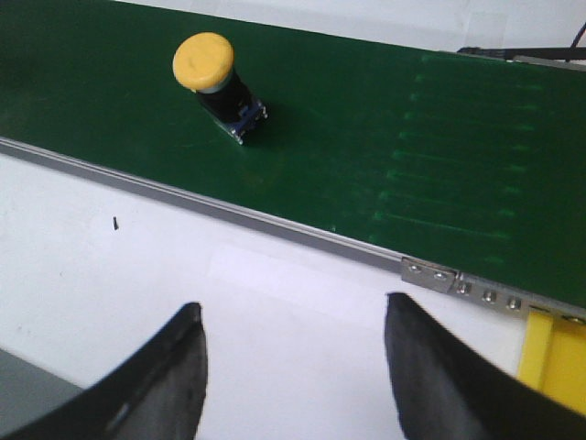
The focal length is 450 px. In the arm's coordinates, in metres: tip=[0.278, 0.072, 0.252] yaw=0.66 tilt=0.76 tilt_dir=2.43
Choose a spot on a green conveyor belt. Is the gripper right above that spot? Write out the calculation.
Green conveyor belt: at (440, 158)
Where the gripper would land: (362, 372)
Offset right in the image ≈ 0.066 m
Offset up in the image ≈ 0.126 m
Image right, in the arm's axes = (cos(yaw), sin(yaw)) = (cos(0.66), sin(0.66)) = (0.790, 0.613)
Image up, in the arm's axes = (-sin(yaw), cos(yaw)) = (-0.613, 0.790)
Move = offset right × image right + offset up × image up = 0.066 × (0.790, 0.613) + 0.126 × (-0.613, 0.790) = (-0.025, 0.140) m
Target = tip + move = (0.278, 0.072) + (-0.025, 0.140) = (0.253, 0.212) m
Distance to move = √((-0.025)² + 0.140²) = 0.142 m
Lined up (within 0.02 m)? 0.142 ≥ 0.02, so no
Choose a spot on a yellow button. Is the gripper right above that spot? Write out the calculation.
Yellow button: at (204, 57)
Where the gripper would land: (362, 372)
Offset right in the image ≈ -0.063 m
Offset up in the image ≈ 0.159 m
Image right, in the arm's axes = (cos(yaw), sin(yaw)) = (cos(0.66), sin(0.66)) = (0.790, 0.613)
Image up, in the arm's axes = (-sin(yaw), cos(yaw)) = (-0.613, 0.790)
Move = offset right × image right + offset up × image up = -0.063 × (0.790, 0.613) + 0.159 × (-0.613, 0.790) = (-0.147, 0.087) m
Target = tip + move = (0.278, 0.072) + (-0.147, 0.087) = (0.131, 0.159) m
Distance to move = √((-0.147)² + 0.087²) = 0.171 m
Lined up (within 0.02 m)? 0.171 ≥ 0.02, so no
